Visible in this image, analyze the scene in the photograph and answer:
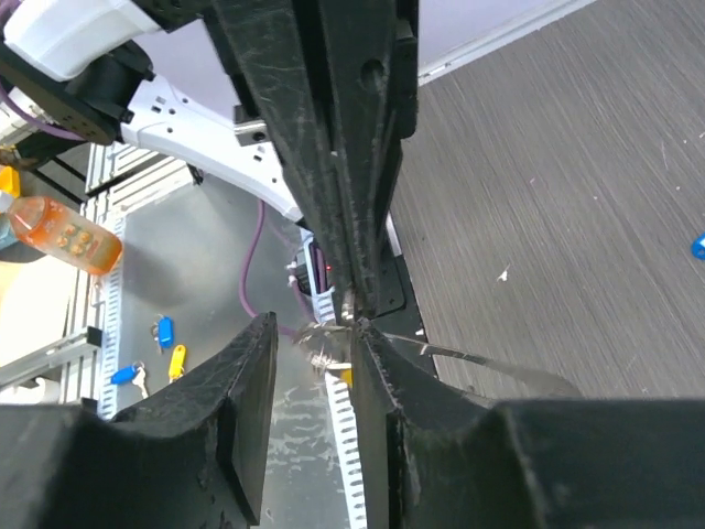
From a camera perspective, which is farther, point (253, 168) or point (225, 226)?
point (225, 226)

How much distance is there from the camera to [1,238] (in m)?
2.375

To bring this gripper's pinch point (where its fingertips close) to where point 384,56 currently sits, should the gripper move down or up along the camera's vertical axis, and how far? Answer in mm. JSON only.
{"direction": "up", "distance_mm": 81}

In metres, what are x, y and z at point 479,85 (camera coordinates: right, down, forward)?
(0.168, -0.239, 0.648)

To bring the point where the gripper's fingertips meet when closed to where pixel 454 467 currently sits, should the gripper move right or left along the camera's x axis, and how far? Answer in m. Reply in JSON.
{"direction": "right", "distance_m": 0.023}

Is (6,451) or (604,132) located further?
(604,132)

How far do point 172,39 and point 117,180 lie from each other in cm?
36.4

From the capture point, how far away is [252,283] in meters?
0.661

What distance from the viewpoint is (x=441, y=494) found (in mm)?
52

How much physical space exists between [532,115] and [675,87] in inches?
5.69

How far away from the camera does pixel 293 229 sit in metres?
0.671

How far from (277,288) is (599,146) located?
422 mm

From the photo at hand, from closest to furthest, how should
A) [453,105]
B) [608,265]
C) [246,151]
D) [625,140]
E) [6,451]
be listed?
[6,451] → [246,151] → [608,265] → [625,140] → [453,105]

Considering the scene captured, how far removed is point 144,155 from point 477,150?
629 millimetres

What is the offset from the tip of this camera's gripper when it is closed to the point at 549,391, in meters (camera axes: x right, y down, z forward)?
(0.201, 0.102, 0.318)

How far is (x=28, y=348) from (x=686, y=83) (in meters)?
1.606

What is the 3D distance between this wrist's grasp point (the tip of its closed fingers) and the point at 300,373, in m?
0.443

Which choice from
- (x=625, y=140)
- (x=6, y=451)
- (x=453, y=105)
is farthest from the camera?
(x=453, y=105)

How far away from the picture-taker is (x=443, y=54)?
709mm

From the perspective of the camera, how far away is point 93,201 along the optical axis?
0.901 m

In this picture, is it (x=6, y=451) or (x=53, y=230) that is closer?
(x=6, y=451)

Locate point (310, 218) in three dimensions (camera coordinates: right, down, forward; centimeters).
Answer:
(-1.5, -1.6, 16.7)

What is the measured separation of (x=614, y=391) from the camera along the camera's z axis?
1.464ft

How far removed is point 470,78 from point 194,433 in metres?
0.684

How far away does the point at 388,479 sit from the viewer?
70mm

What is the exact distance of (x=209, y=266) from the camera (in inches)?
27.81

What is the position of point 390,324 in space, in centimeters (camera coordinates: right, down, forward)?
(4.3, 7.0, 55.8)
